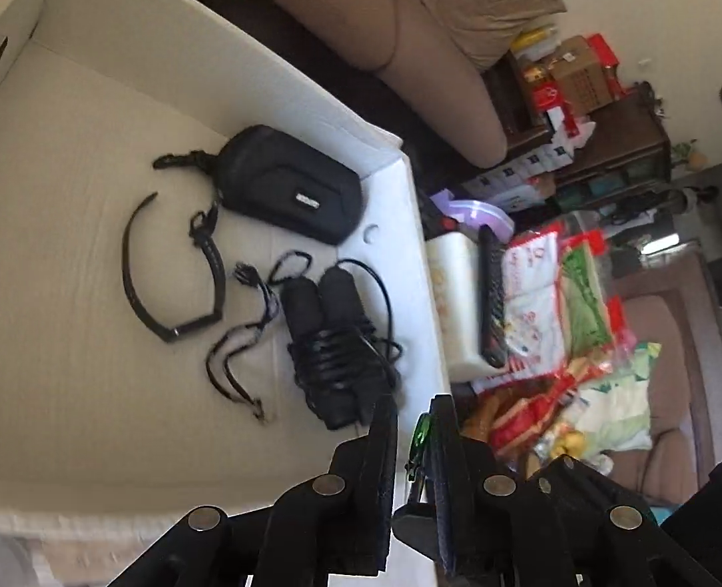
> what depth is the spot at pixel <369, 280> at
Report lengths in millimetres.
about 389 mm
> Along the viewing direction, how far away is the spot at pixel <183, 371>? Report lengths in millimetres.
about 261 mm
> From the spot at pixel <597, 62>, how far is the spot at pixel <658, 412>? Report lengths in millimetres.
about 1688 mm
> Between the spot at pixel <658, 412> and the spot at pixel <334, 22>, which is further from where the shot was taken?
the spot at pixel <658, 412>
> How do the spot at pixel <407, 52> and the spot at pixel <714, 292> compare, which is closer to the camera?
the spot at pixel <407, 52>
> How far does the spot at pixel <597, 62> lie from the point of view of this shot? Report lengths in millimetres.
about 1534 mm
